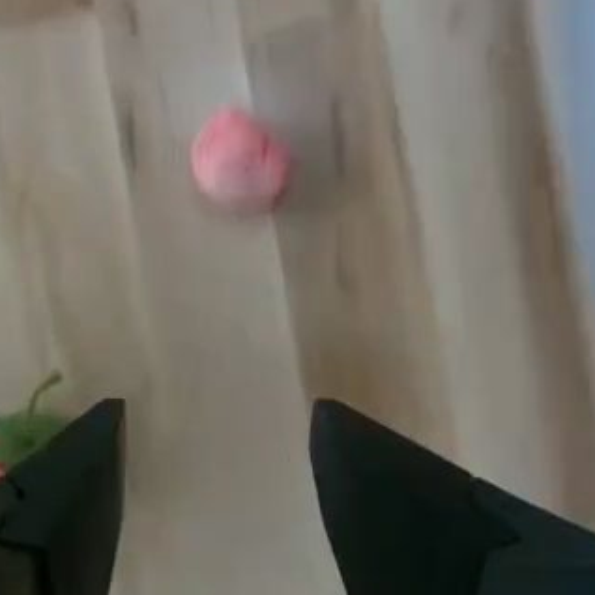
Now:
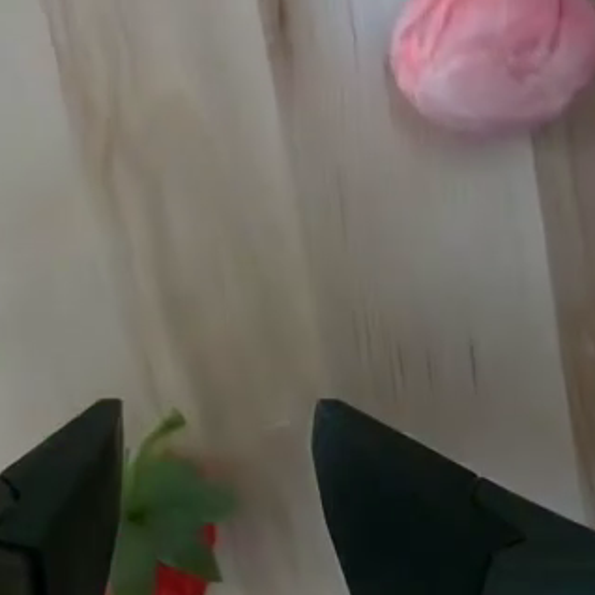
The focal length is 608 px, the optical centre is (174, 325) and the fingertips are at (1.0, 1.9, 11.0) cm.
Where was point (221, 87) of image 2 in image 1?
[94, 176]
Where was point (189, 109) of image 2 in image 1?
[75, 189]
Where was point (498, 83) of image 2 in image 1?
[239, 176]
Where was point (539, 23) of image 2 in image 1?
[257, 145]
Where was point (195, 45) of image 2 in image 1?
[79, 150]
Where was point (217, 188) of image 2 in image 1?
[91, 237]
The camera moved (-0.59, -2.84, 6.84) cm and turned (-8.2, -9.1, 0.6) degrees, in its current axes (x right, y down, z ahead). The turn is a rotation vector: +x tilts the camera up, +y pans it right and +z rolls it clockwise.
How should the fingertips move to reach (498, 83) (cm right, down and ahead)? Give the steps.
Match in image 1: (239, 176)
Lens distortion: small
Without the rotation = (239, 176) rotated by (8.2, 9.1, -0.6) degrees = (343, 72)
Parallax in x = 343 - 498 = -155 px
Pixels from centre = 343 - 174 = 169 px
Depth = (focal length × move right - pixels from centre × move ahead) / parallax = (608 × (-0.59) - 169 × 6.84) / (-155) = (-358.72 - 1155.96) / (-155) = -1514.68 / (-155) = 9.8 cm
Right of the camera = (x - centre x) × depth / focal length = (498 - 174) × 9.8 / 608 = 5.2 cm
Down from the camera = (y - centre y) × depth / focal length = (83 - 325) × 9.8 / 608 = -3.9 cm
Offset = (right, down, depth) - fingertips = (5.2, -3.9, 9.8) - (1.0, 1.9, 11.0) = (4.2, -5.8, -1.2) cm
Between the fingers? no
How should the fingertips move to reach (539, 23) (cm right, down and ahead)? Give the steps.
Match in image 1: (257, 145)
Lens distortion: small
Without the rotation = (257, 145) rotated by (8.2, 9.1, -0.6) degrees = (364, 35)
Parallax in x = 364 - 539 = -175 px
Pixels from centre = 364 - 174 = 190 px
Depth = (focal length × move right - pixels from centre × move ahead) / parallax = (608 × (-0.59) - 190 × 6.84) / (-175) = (-358.72 - 1299.6) / (-175) = -1658.32 / (-175) = 9.5 cm
Right of the camera = (x - centre x) × depth / focal length = (539 - 174) × 9.5 / 608 = 5.7 cm
Down from the camera = (y - centre y) × depth / focal length = (23 - 325) × 9.5 / 608 = -4.7 cm
Offset = (right, down, depth) - fingertips = (5.7, -4.7, 9.5) - (1.0, 1.9, 11.0) = (4.7, -6.6, -1.5) cm
Between the fingers? no
